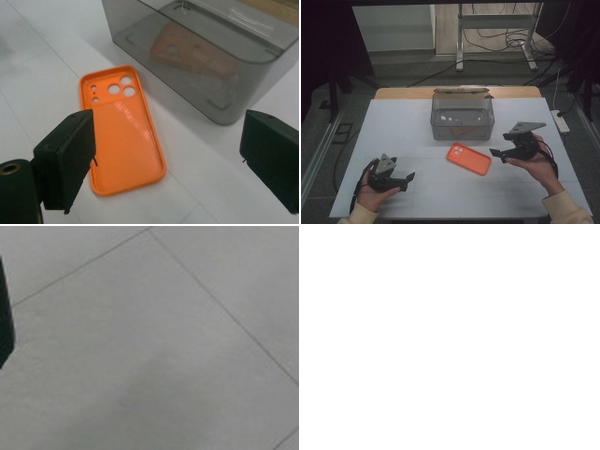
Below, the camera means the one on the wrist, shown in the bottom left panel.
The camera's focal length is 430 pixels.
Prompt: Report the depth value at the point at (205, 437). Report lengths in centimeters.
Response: approx. 13.0 cm

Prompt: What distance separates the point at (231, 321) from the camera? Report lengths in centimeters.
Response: approx. 14.9 cm

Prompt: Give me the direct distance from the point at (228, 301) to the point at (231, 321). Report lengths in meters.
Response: approx. 0.008 m

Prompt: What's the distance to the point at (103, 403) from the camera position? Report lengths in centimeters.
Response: approx. 13.6 cm

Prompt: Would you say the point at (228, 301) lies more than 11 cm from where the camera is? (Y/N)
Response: Y

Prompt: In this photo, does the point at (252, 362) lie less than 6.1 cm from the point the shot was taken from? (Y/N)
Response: N

